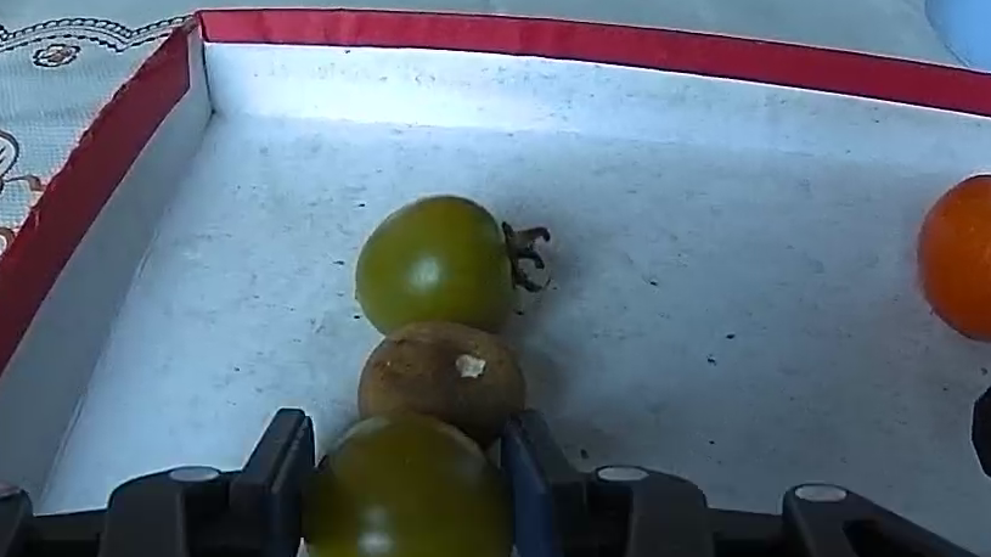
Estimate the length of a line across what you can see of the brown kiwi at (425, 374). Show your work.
True size ≈ 3.0 cm
Endpoints: (366, 361), (525, 396)
Apparent size = √((525 − 366)² + (396 − 361)²) = 163 px
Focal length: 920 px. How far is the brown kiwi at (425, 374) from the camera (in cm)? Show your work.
Depth = focal length × true size / apparent size = 920 × 3.0 / 163 = 16.9 cm
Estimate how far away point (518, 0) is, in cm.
34.7
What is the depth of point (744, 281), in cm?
22.0
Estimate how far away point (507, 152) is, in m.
0.26
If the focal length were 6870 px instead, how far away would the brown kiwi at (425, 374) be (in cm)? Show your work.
Depth = focal length × true size / apparent size = 6870 × 3.0 / 163 = 126.4 cm
